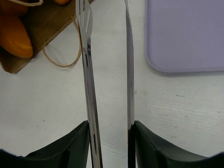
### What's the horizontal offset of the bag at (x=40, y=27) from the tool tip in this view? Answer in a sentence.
Seen from the wrist camera, the bag at (x=40, y=27) is offset from the fingertips by 0.146 meters to the left.

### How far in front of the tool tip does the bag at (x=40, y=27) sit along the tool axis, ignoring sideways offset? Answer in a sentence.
The gripper's remaining advance to be level with the bag at (x=40, y=27) is 0.237 meters.

